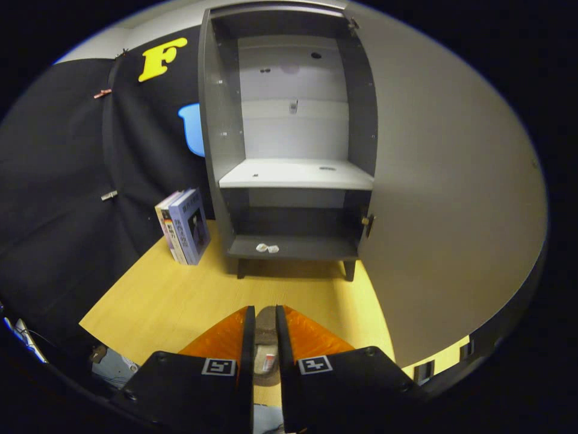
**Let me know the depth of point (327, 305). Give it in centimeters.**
around 17.3 cm

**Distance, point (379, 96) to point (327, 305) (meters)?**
around 0.214 m

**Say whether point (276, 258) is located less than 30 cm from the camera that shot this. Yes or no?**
yes

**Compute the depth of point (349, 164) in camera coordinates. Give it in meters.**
around 0.207 m

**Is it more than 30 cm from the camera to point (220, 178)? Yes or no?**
no

